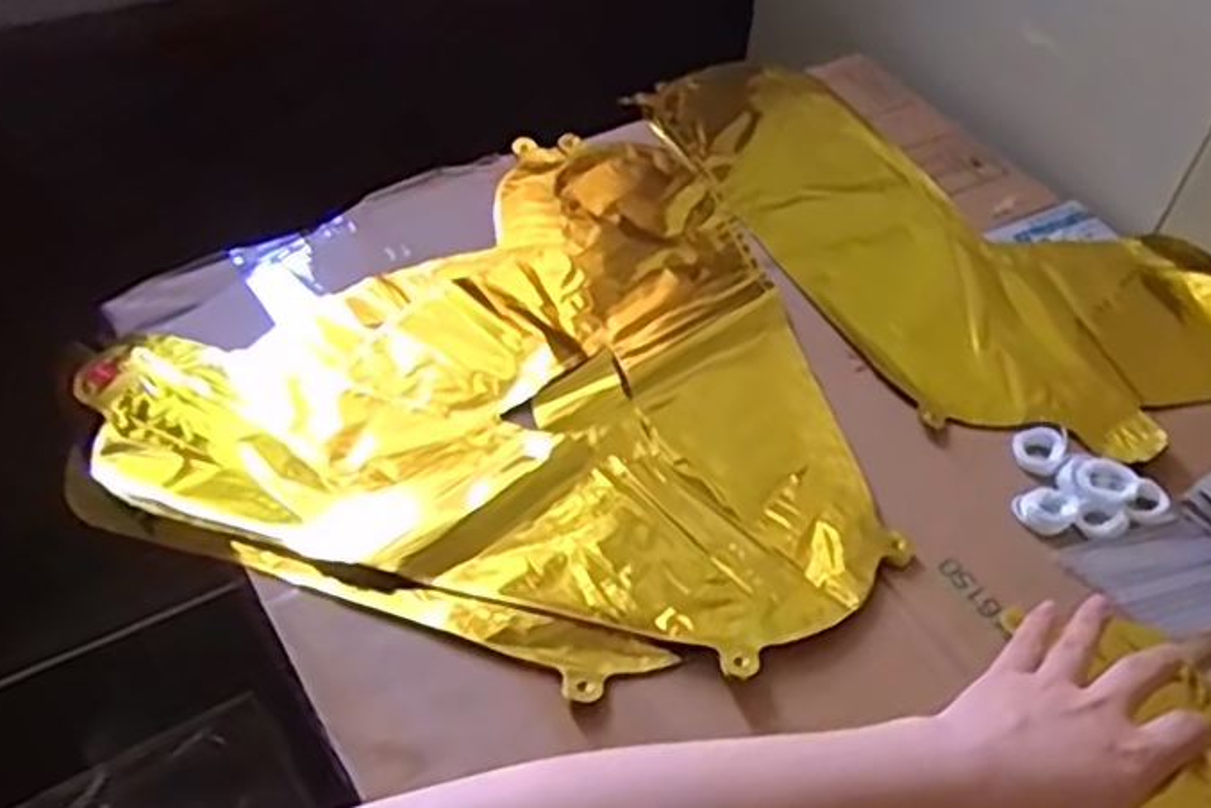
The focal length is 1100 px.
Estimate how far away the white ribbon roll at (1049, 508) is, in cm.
54.9
